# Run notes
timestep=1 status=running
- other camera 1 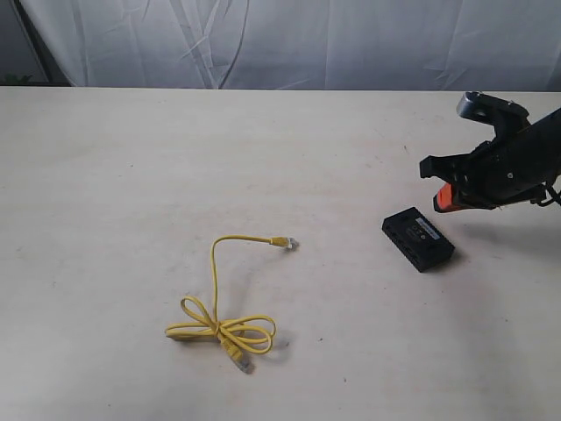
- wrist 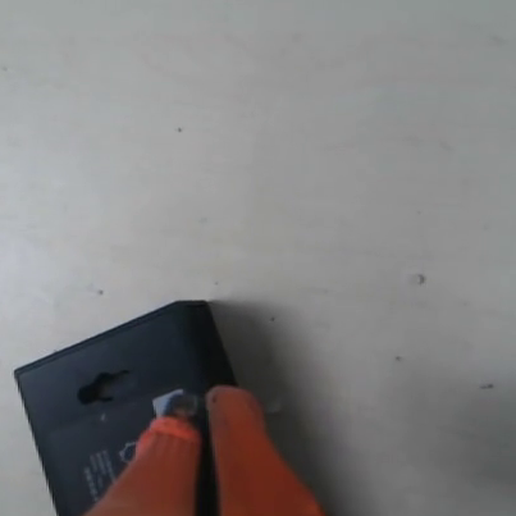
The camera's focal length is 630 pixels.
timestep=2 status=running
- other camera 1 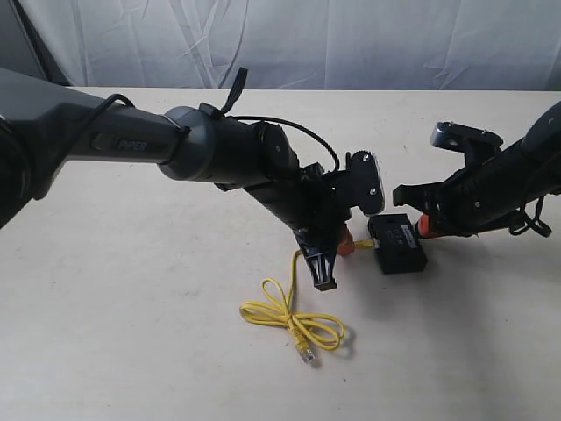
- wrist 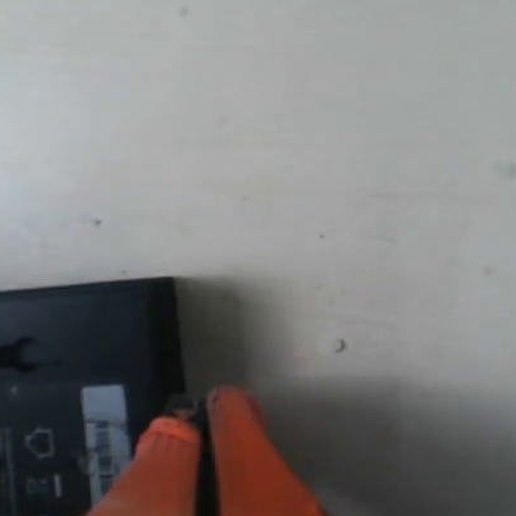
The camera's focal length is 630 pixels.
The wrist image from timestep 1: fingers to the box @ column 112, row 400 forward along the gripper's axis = 3.9 cm
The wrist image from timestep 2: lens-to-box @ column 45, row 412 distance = 12.5 cm
